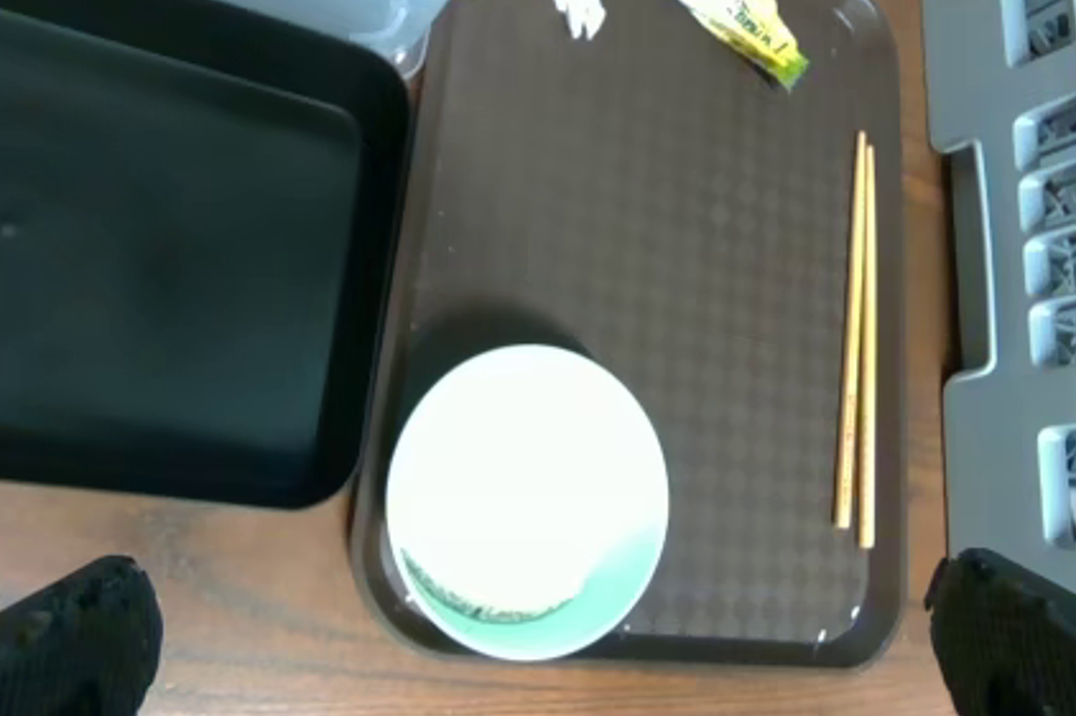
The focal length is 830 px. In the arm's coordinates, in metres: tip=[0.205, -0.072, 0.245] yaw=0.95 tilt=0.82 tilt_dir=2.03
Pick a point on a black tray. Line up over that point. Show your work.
Black tray: at (65, 166)
Spot straight below the gripper: (238, 531)
Error right in the image: about -0.076 m
Error up in the image: about 0.135 m
Image right, in the arm's axes = (cos(yaw), sin(yaw)) = (cos(0.95), sin(0.95)) = (0.582, 0.813)
Image up, in the arm's axes = (-sin(yaw), cos(yaw)) = (-0.813, 0.582)
Move = error right * image right + error up * image up = -0.076 * (0.582, 0.813) + 0.135 * (-0.813, 0.582) = (-0.154, 0.017) m
Target = tip + move = (0.205, -0.072) + (-0.154, 0.017) = (0.051, -0.055) m
Length of the move = sqrt((-0.154)^2 + 0.017^2) = 0.155 m
Lined up already (within 0.02 m)? 0.155 >= 0.02, so no
